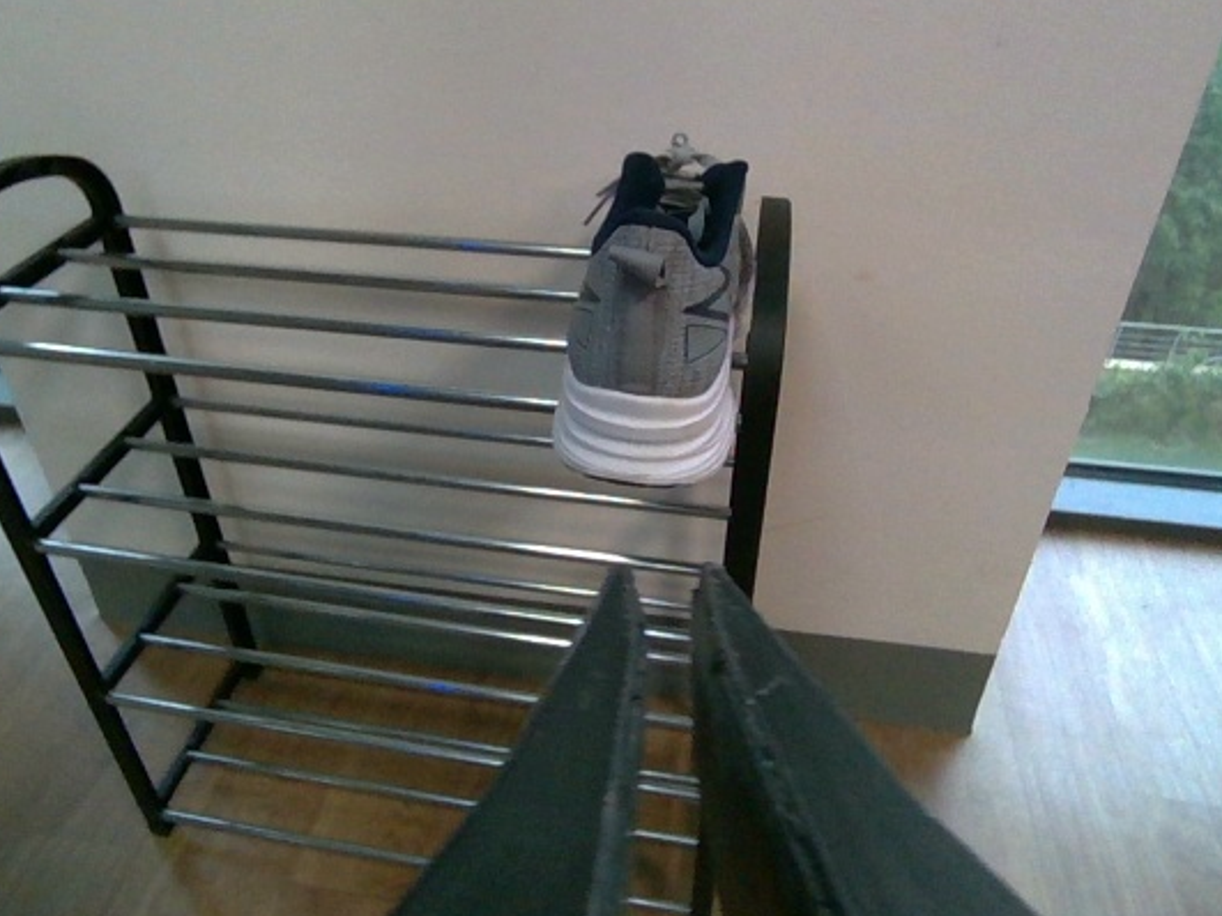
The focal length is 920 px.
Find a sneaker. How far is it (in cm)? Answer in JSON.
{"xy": [645, 415], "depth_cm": 37.1}
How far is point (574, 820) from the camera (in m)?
0.063
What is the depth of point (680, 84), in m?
0.543
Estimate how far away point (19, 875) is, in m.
0.794
